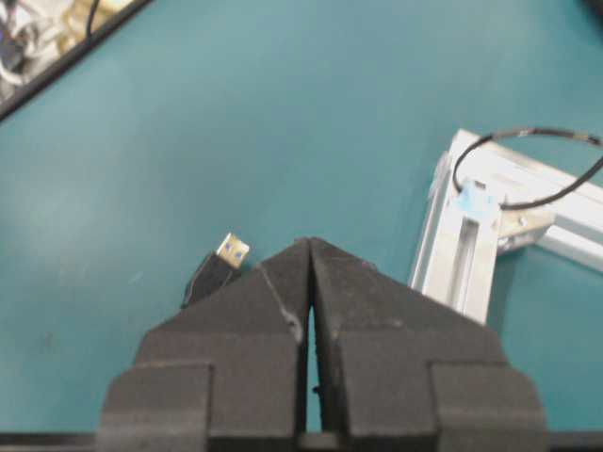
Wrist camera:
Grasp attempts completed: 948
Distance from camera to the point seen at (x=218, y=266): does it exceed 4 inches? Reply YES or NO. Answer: YES
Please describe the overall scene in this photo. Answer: The photo shows a blue-green surface with dark gripper fingers reaching in from the bottom edge. A small black object with a pale end lies to the left of the gripper, and a white frame-like structure with a dark cable looping over it stands on the right. Part of another dark and pale structure is visible in the upper left corner.
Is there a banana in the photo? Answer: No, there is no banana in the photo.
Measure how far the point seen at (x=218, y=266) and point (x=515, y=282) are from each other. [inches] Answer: 6.0
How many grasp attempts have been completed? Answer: 948 grasp attempts.
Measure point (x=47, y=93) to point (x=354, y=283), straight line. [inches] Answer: 10.1
